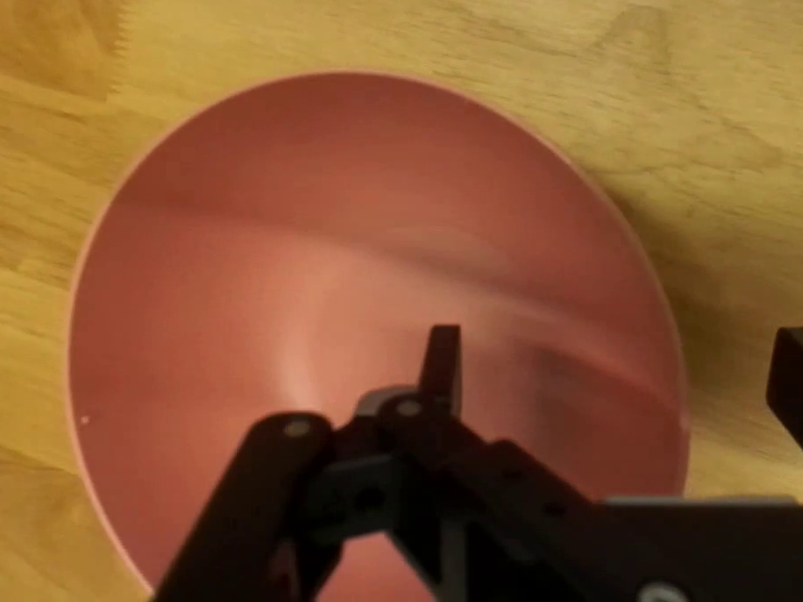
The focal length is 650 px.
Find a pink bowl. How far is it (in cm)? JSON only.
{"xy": [348, 212], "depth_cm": 22.3}
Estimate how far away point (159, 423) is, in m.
0.21
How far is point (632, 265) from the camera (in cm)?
16.7
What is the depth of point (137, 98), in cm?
24.6
